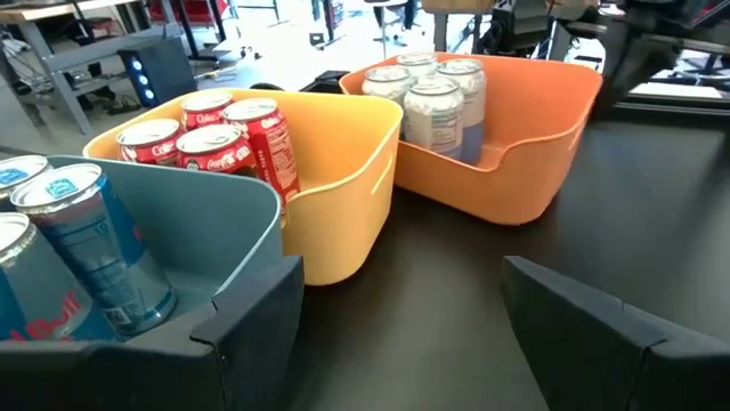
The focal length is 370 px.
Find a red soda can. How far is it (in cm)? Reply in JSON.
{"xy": [203, 106], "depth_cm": 38.0}
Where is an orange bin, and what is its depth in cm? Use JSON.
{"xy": [541, 91], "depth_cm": 44.7}
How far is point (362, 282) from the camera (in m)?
0.343
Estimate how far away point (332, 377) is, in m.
0.271
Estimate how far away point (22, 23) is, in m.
2.384
